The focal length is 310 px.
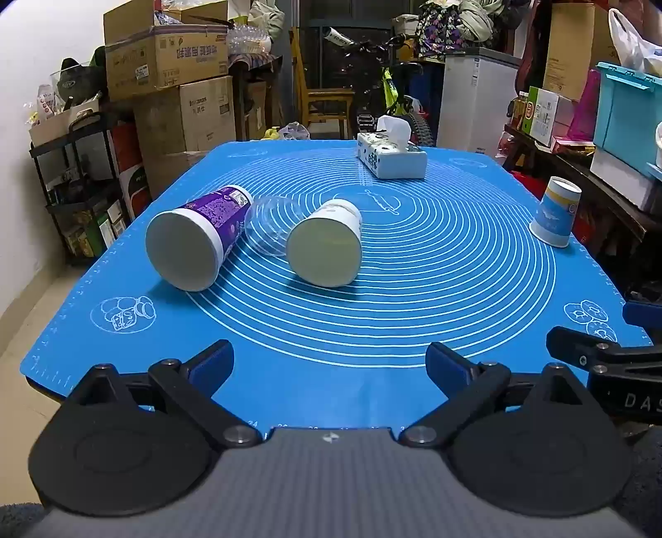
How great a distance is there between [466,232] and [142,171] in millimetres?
1197

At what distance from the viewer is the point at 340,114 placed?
2.094 meters

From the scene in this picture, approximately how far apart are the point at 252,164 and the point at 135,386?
21.01 inches

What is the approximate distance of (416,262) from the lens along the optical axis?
1.018ft

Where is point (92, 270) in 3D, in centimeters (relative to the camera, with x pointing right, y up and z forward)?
(-28.6, -0.1, 28.9)

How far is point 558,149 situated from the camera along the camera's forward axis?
0.757m

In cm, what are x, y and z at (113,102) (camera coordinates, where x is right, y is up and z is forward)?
(-78.8, 60.5, 78.6)

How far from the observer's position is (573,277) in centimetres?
29.3

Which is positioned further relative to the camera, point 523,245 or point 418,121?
point 418,121

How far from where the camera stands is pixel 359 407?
0.615ft

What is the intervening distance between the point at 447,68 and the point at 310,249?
1958 mm

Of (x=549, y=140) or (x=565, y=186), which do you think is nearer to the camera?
(x=565, y=186)

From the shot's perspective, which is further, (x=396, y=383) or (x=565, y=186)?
(x=565, y=186)

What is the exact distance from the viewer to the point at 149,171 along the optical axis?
101.1cm

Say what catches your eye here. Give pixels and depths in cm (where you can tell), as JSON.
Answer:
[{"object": "white paper cup", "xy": [327, 248], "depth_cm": 25.8}, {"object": "tissue box", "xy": [391, 155], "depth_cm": 46.3}, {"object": "bicycle", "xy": [389, 95]}, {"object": "blue mat", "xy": [414, 290], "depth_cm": 27.8}, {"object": "blue-and-white paper cup", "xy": [557, 213], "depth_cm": 32.6}, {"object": "purple paper cup", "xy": [195, 238], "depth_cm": 23.8}]

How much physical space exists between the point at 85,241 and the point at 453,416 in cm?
132.8

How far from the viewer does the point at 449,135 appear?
5.501ft

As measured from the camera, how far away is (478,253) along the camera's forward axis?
326mm
